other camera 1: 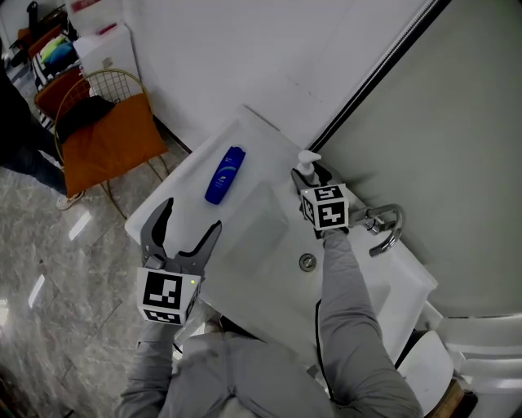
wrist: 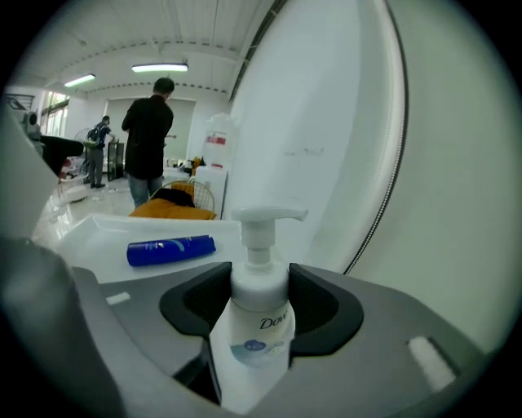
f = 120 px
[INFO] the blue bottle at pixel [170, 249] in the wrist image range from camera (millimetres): 198
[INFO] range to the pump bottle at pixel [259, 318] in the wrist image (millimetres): 74
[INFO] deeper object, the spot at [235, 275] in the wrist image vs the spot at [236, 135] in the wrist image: spot at [236, 135] in the wrist image
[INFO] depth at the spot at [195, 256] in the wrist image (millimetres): 227
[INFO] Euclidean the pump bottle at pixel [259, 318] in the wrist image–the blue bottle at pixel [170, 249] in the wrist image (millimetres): 214
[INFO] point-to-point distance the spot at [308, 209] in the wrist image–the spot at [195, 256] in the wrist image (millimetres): 238
